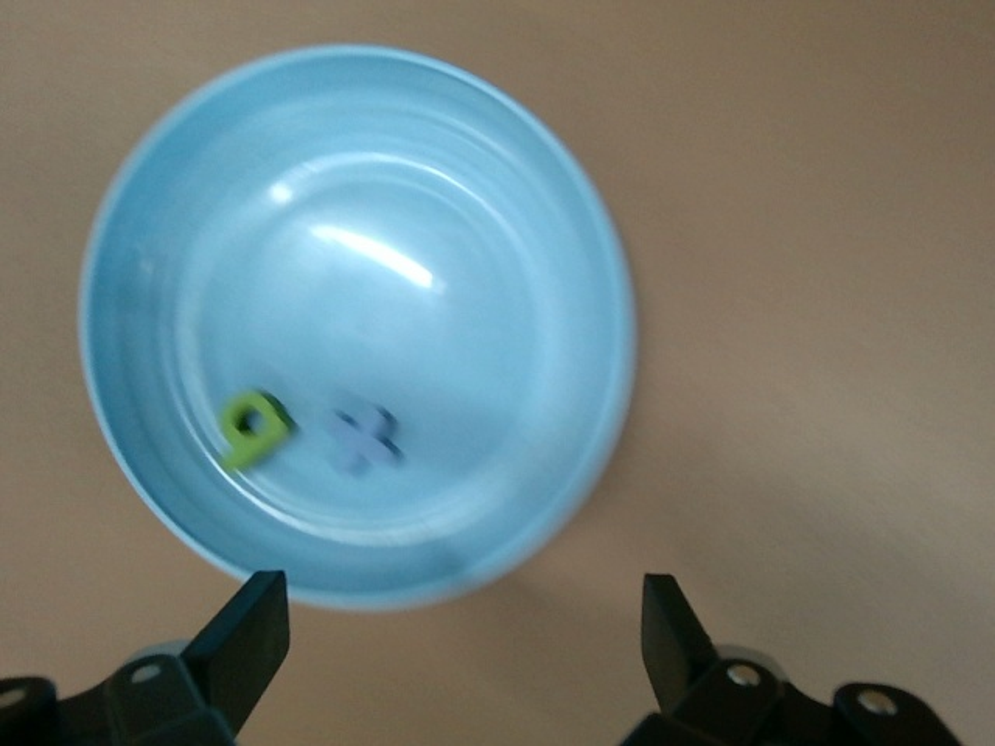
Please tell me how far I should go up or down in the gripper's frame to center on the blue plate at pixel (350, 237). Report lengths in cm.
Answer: up: 11.1 centimeters
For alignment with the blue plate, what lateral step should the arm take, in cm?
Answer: left: 4.8 centimeters
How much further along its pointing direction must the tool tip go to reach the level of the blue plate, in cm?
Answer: 7.6 centimeters
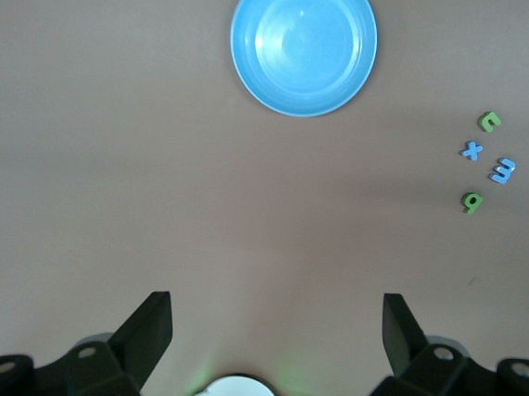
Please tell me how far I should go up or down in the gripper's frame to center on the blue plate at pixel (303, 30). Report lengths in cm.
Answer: up: 23.9 centimeters
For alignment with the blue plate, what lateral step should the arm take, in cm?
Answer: right: 1.5 centimeters
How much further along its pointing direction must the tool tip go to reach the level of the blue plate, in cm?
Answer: 35.9 centimeters
